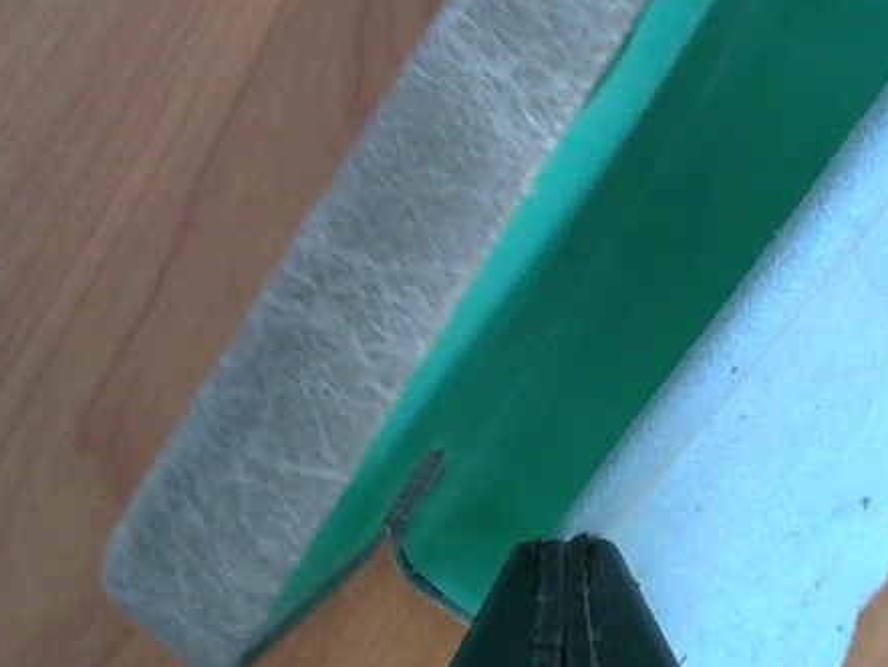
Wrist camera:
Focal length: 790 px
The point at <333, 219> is 0.082 meters above the work surface.
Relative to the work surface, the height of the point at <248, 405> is 0.082 meters.
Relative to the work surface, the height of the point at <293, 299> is 0.082 meters.
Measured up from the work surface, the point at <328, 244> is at 0.082 meters.
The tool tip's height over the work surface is 0.052 meters.
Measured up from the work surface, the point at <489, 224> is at 0.080 meters.
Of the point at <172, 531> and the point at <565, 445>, the point at <172, 531> is higher.
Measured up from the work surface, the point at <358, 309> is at 0.082 meters.
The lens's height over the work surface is 0.151 meters.
